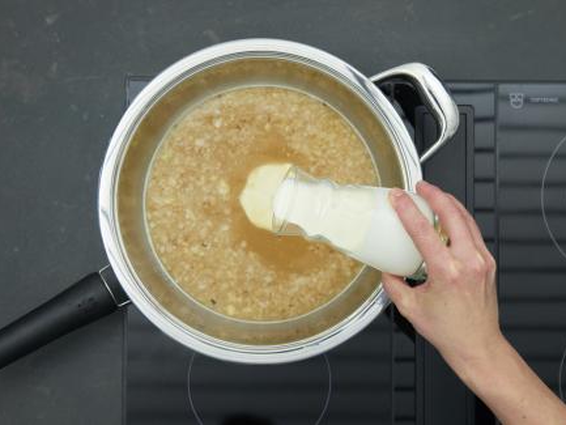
### Before the grasp: does the pot rim fit within a 70 centimeters grip aperture? Yes or no?
Yes.

### What's the end-to-end length of the white cream at (333,216)? Round it.
16 centimeters.

### teleop here, will the soup in pot at (218,215) fit between the pads at 50 centimeters open? Yes or no?
Yes.

### Depth to the soup in pot at (218,215), please. Round it.
91 centimeters.

### Tell me the distance between the camera and the pot rim. Round it.
84 centimeters.

